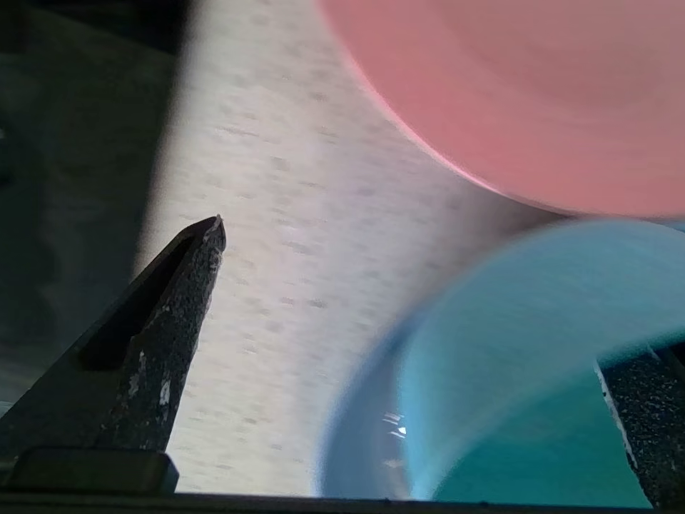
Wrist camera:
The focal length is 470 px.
* **more distant of the surface at 378,409 / the surface at 268,192:** the surface at 378,409
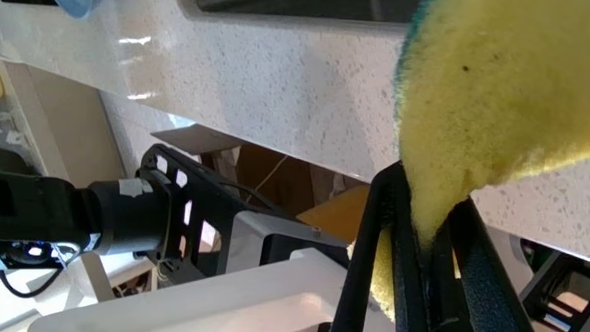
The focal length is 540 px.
* **more distant of the surface at 195,240 / the surface at 587,231:** the surface at 195,240
